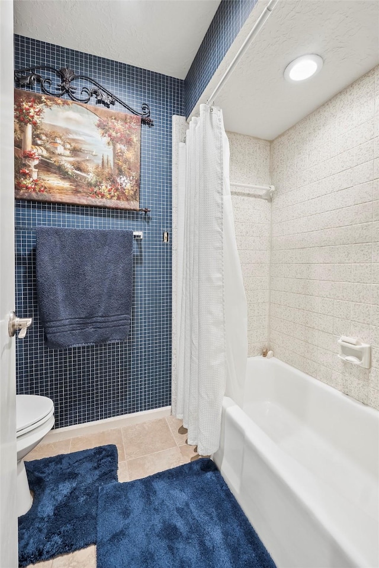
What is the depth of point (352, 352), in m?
1.396
